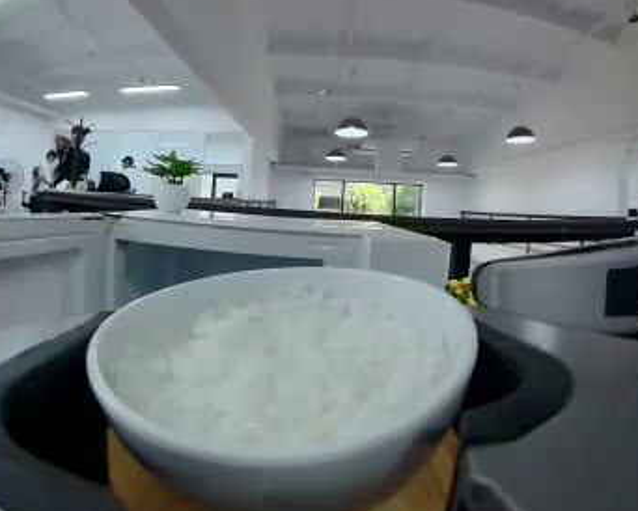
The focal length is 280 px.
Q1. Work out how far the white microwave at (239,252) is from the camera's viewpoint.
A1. 0.34 m.

